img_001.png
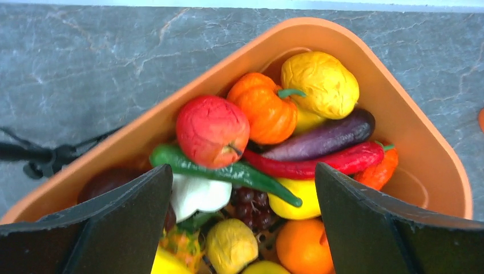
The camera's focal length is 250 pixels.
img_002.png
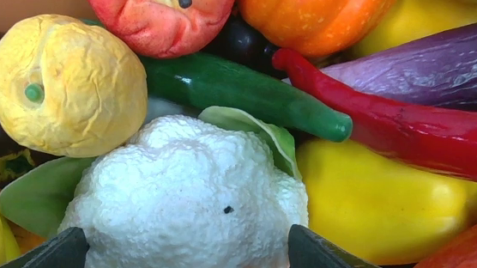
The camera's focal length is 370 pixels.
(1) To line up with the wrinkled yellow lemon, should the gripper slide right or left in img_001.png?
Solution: Right.
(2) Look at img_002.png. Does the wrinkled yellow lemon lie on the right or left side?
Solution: Left.
